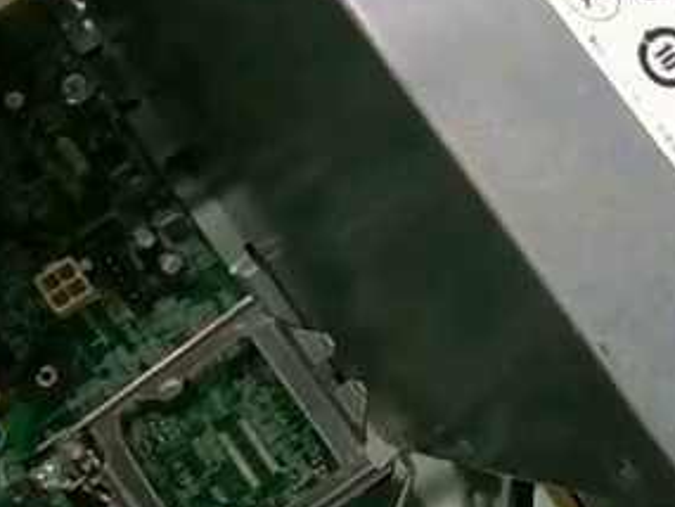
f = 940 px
front-most of the point at [190, 337], the point at [538, 216]: point at [538, 216]
the point at [472, 344] depth (from camera) (centimetres): 12.9
the point at [477, 316] range from camera (centimetres): 12.0
camera depth of the point at [491, 366] (centimetres): 12.7
the point at [477, 316] to the point at [472, 344] dist (centimetres): 1.0
distance from camera to the point at [287, 441] (centimetres): 22.9
the point at [626, 493] distance to camera (centimetres): 11.1
